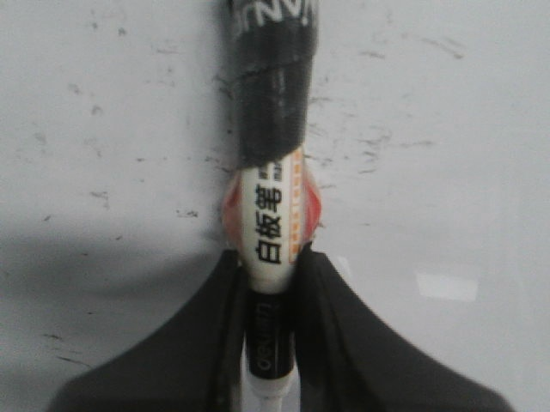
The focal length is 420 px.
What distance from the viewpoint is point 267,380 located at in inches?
4.70

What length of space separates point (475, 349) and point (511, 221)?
0.178 ft

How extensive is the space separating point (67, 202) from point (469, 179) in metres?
0.12

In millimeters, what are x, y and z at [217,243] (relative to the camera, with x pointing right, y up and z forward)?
(-19, -19, 140)

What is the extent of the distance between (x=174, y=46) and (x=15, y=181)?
0.223 ft

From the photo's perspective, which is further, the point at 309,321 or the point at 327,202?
the point at 327,202

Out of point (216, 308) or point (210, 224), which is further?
point (210, 224)

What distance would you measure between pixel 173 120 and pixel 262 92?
3.7 centimetres

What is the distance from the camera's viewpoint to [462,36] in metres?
0.11

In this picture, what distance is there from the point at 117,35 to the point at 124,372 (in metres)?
0.09

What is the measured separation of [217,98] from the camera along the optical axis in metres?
0.12

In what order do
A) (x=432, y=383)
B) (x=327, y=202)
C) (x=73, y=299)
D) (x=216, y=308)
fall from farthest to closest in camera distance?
1. (x=73, y=299)
2. (x=327, y=202)
3. (x=216, y=308)
4. (x=432, y=383)

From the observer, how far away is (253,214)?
105 mm

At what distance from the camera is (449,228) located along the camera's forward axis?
0.437 ft

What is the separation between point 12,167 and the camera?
0.430 feet

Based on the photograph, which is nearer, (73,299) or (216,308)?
(216,308)

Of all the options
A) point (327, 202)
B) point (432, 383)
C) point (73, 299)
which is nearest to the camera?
point (432, 383)

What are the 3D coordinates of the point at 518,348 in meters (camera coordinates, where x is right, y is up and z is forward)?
(0.088, -0.058, 0.154)

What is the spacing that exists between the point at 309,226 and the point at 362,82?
4.2 centimetres

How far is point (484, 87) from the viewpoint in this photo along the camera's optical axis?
11.4 centimetres

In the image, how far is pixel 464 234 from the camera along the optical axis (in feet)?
0.44

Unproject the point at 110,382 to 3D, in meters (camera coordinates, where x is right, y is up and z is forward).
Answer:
(-0.023, -0.027, 0.058)

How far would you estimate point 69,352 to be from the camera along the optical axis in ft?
0.54
